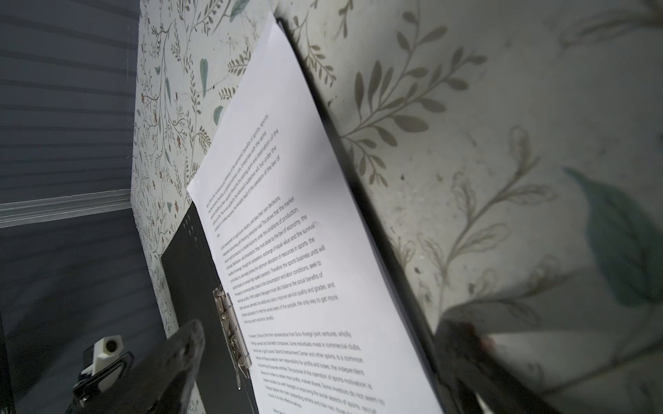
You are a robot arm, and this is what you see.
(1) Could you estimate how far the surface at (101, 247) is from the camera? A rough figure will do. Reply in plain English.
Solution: In camera coordinates, the surface at (101, 247) has a depth of 71 cm.
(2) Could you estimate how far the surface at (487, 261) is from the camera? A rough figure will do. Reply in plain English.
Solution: In camera coordinates, the surface at (487, 261) has a depth of 8 cm.
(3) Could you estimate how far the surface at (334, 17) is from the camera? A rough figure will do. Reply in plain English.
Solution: In camera coordinates, the surface at (334, 17) has a depth of 11 cm.
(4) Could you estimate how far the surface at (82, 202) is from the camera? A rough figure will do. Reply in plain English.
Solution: In camera coordinates, the surface at (82, 202) has a depth of 70 cm.
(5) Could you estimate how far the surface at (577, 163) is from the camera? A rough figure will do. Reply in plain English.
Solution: In camera coordinates, the surface at (577, 163) has a depth of 6 cm.
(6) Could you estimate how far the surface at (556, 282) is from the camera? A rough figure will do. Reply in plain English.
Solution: In camera coordinates, the surface at (556, 282) has a depth of 7 cm.
